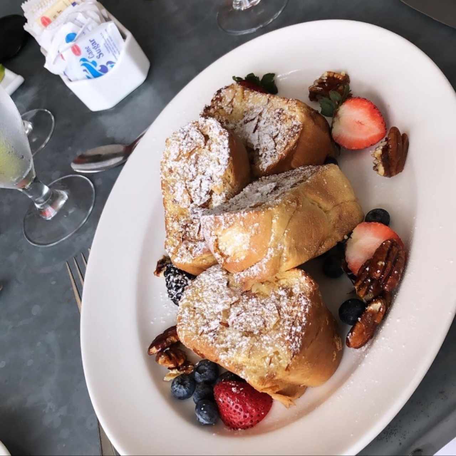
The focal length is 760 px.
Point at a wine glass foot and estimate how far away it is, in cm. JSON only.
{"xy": [63, 215], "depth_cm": 61.7}
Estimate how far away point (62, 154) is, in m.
0.656
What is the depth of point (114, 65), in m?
0.626
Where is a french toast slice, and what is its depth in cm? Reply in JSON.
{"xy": [263, 330], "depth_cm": 44.5}
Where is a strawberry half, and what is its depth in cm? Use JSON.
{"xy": [241, 404], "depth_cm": 45.0}
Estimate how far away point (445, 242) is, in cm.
42.3
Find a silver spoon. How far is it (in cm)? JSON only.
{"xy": [104, 156], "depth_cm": 61.8}
